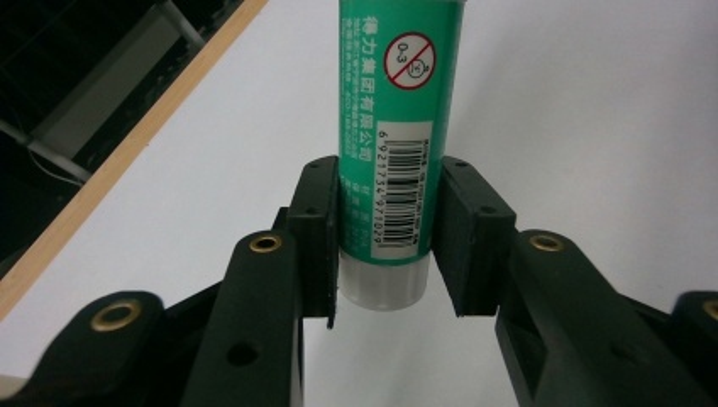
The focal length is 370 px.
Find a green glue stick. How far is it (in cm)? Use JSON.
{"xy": [397, 33], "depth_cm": 7.4}
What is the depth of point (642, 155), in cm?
16.6
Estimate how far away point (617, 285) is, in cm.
14.4
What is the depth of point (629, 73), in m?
0.191
